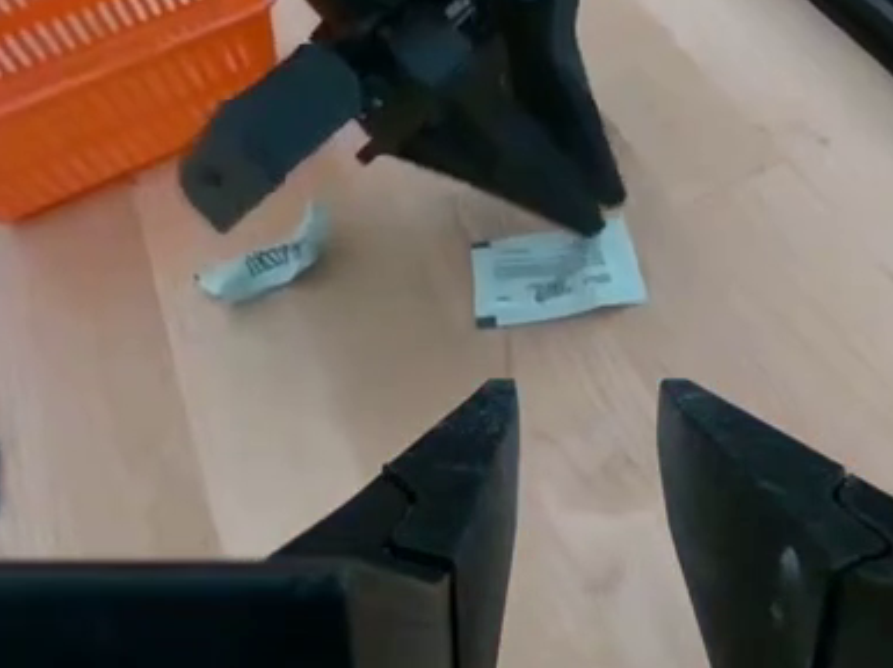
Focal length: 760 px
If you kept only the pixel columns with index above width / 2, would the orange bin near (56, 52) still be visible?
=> No.
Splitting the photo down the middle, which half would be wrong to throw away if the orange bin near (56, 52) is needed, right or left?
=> Left.
